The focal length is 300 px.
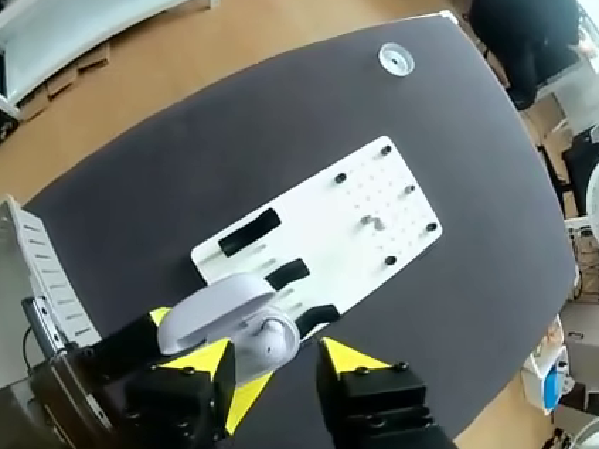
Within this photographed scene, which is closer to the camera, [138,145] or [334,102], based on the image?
[138,145]

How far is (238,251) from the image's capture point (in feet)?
1.033

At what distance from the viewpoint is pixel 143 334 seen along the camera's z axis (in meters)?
0.105

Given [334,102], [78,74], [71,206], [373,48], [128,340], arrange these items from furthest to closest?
[78,74] > [373,48] > [334,102] > [71,206] > [128,340]

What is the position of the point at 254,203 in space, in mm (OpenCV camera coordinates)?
(-53, -25, 348)

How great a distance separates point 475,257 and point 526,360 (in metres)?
0.275

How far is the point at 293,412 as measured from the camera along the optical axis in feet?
1.065

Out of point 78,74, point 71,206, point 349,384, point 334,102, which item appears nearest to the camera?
point 349,384

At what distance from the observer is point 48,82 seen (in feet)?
3.064

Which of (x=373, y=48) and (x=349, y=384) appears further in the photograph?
(x=373, y=48)

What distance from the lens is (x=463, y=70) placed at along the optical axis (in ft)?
1.506

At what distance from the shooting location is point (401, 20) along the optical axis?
44.4 cm

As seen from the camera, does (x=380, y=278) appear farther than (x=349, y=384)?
Yes

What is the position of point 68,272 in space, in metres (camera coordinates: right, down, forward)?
(-0.289, 0.058, 0.291)

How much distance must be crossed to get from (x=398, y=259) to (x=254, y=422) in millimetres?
279

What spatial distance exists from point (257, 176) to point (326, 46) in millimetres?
240

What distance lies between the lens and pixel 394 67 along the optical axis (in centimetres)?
41.7

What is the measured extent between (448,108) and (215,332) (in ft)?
1.614

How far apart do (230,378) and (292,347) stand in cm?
2.8

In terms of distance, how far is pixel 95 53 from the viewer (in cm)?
99.9

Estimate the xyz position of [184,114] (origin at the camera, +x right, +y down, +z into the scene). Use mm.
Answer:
(-144, -143, 345)

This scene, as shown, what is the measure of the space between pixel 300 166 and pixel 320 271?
0.129 m

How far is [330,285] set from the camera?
349 millimetres
